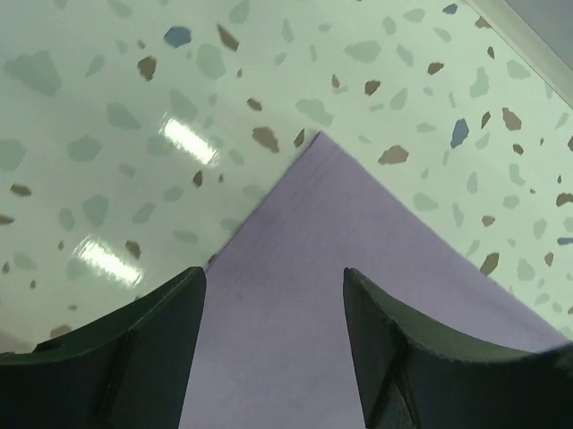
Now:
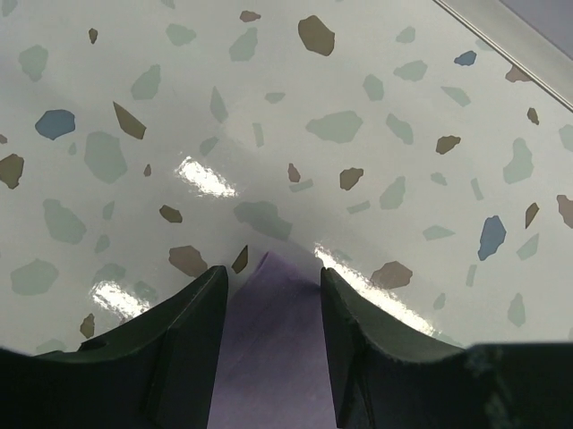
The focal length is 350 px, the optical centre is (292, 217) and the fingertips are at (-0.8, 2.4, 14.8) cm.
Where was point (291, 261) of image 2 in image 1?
[334, 138]
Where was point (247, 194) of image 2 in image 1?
[305, 94]
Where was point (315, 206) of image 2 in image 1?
[348, 105]
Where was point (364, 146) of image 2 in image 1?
[381, 66]
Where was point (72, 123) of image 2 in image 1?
[189, 37]
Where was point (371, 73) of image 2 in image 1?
[388, 16]
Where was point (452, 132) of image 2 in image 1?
[438, 60]
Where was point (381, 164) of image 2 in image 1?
[392, 79]
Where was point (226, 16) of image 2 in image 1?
out of view
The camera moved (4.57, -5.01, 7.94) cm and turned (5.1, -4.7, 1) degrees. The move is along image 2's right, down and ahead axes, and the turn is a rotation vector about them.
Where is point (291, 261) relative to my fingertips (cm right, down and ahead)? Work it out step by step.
Match in image 1: (334, 138)
Lens distortion: small
Without the rotation = (334, 138) rotated by (-5.1, 4.7, -1) degrees = (361, 168)
Shift in y = 168 - 261 = -93 px
Pixels from centre = 168 - 217 = -49 px
Depth = (focal length * move down - pixels from centre * move ahead) / shift = (350 * (-5.01) - (-49) * 7.94) / (-93) = (-1753.5 - (-389.06)) / (-93) = -1364.44 / (-93) = 14.7 cm
Right of the camera = (x - centre x) * depth / focal length = (291 - 292) * 14.7 / 350 = 0.0 cm
Down from the camera = (y - centre y) * depth / focal length = (261 - 217) * 14.7 / 350 = 1.8 cm
Offset = (right, down, depth) - fingertips = (0.0, 1.8, 14.7) - (-0.8, 2.4, 14.8) = (0.8, -0.6, -0.1) cm
Would the fingertips close on that exact spot? yes
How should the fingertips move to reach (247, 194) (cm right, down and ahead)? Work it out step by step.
Match in image 1: (305, 94)
Lens distortion: small
Without the rotation = (305, 94) rotated by (-5.1, 4.7, -1) degrees = (331, 127)
Shift in x = 331 - 247 = 84 px
Pixels from centre = 331 - 292 = 39 px
Depth = (focal length * move right - pixels from centre * move ahead) / shift = (350 * 4.57 - 39 * 7.94) / 84 = (1599.5 - 309.66) / 84 = 1289.84 / 84 = 15.4 cm
Right of the camera = (x - centre x) * depth / focal length = (247 - 292) * 15.4 / 350 = -2.0 cm
Down from the camera = (y - centre y) * depth / focal length = (194 - 217) * 15.4 / 350 = -1.0 cm
Offset = (right, down, depth) - fingertips = (-2.0, -1.0, 15.4) - (-0.8, 2.4, 14.8) = (-1.2, -3.4, 0.6) cm
Would the fingertips close on that exact spot? no
